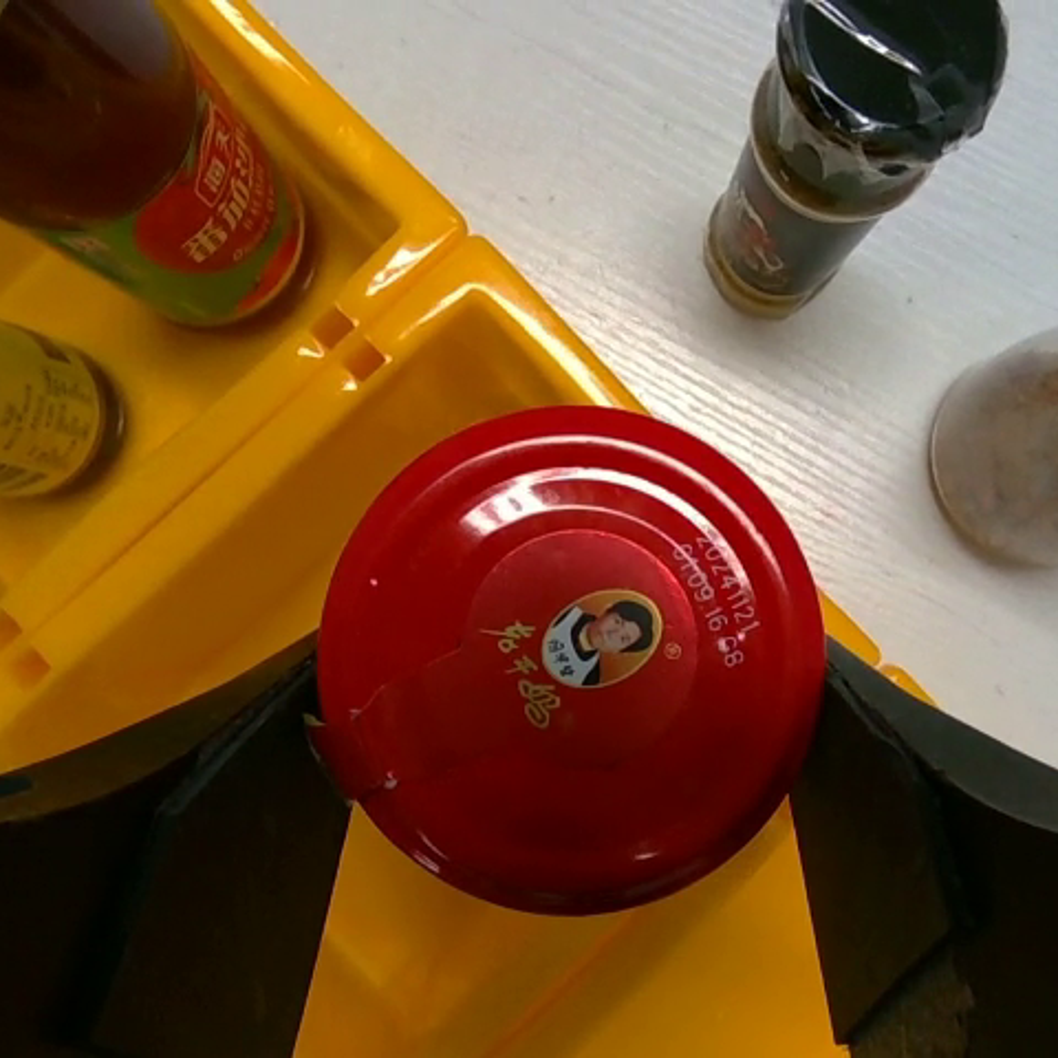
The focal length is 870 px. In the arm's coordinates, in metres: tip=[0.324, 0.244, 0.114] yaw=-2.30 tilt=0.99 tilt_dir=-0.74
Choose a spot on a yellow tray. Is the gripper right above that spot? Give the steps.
Yellow tray: at (67, 618)
Spot straight below the gripper: (576, 638)
Offset right in the image: about -0.100 m
Offset up in the image: about 0.003 m
Image right, in the arm's axes = (cos(yaw), sin(yaw)) = (cos(-2.30), sin(-2.30)) = (-0.666, -0.746)
Image up, in the arm's axes = (-sin(yaw), cos(yaw)) = (0.746, -0.666)
Move = offset right * image right + offset up * image up = -0.100 * (-0.666, -0.746) + 0.003 * (0.746, -0.666) = (0.069, 0.073) m
Target = tip + move = (0.324, 0.244) + (0.069, 0.073) = (0.393, 0.317) m
Distance to move = sqrt(0.069^2 + 0.073^2) = 0.100 m
Lined up (within 0.02 m)? 0.100 >= 0.02, so no
